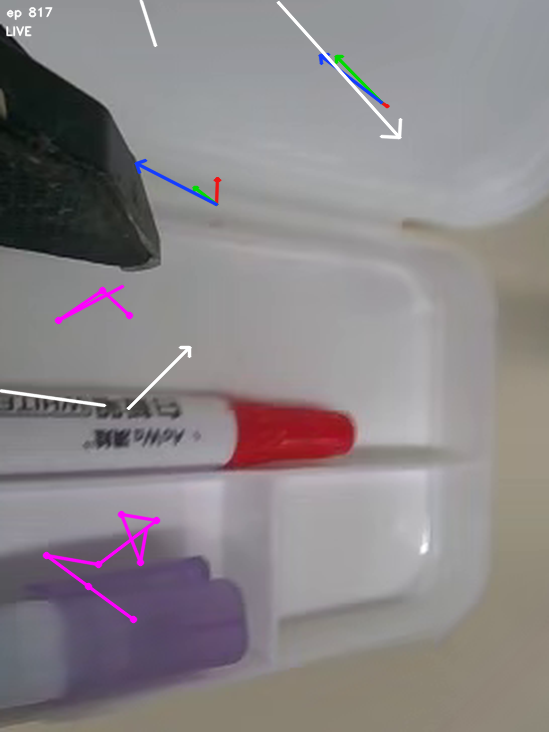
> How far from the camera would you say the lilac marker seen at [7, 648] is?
10.9 cm.
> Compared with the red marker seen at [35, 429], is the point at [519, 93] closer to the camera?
No.
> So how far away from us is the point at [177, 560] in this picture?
14.1 cm.
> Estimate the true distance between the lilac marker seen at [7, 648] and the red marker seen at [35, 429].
3.5 cm.
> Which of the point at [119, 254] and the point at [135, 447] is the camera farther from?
The point at [135, 447].
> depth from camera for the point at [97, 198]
8.2 cm.
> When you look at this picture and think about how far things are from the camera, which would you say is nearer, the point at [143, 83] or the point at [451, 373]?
The point at [143, 83].
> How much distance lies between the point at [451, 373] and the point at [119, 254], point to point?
11.8 cm.
